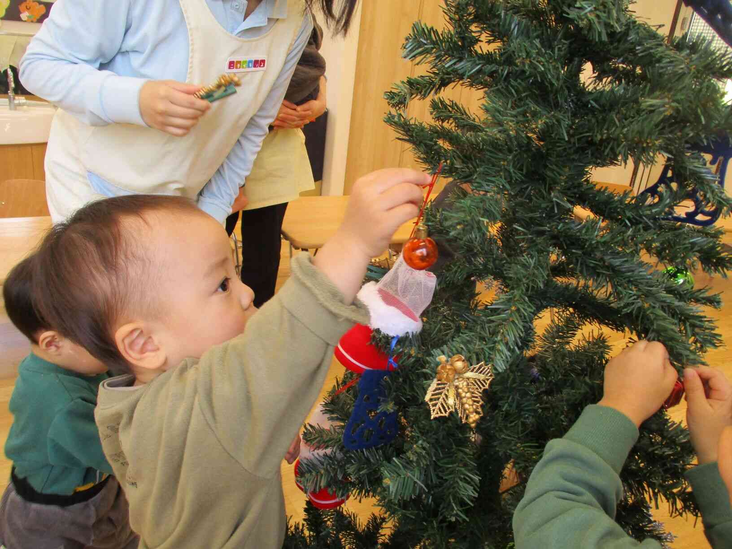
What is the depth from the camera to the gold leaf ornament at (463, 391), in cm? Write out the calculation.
Opposite edges: (458, 354), (440, 417)
Real span across the line of sight ≈ 6.6 cm
Apparent span = √((458 − 440)² + (417 − 354)²) = 66 px
Focal length ≈ 550 px
Distance from the camera = focal length × real span ÷ apparent span = 550 × 6.6 ÷ 66 = 55.0 cm
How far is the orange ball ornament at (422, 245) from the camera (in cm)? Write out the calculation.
Opposite edges: (419, 224), (419, 270)
Real span across the line of sight ≈ 4.8 cm
Apparent span = 270 − 224 = 46 px
Distance from the camera = focal length × real span ÷ apparent span = 550 × 4.8 ÷ 46 = 57.4 cm
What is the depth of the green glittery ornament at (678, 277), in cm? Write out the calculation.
Opposite edges: (663, 272), (694, 279)
Real span across the line of sight ≈ 3.6 cm
Apparent span = √((694 − 663)² + (279 − 272)²) = 32 px
Distance from the camera = focal length × real span ÷ apparent span = 550 × 3.6 ÷ 32 = 61.9 cm
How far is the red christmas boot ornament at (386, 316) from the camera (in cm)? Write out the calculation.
Opposite edges: (402, 257), (354, 372)
Real span across the line of sight ≈ 14.8 cm
Apparent span = √((402 − 354)² + (372 − 257)²) = 125 px
Distance from the camera = focal length × real span ÷ apparent span = 550 × 14.8 ÷ 125 = 65.1 cm
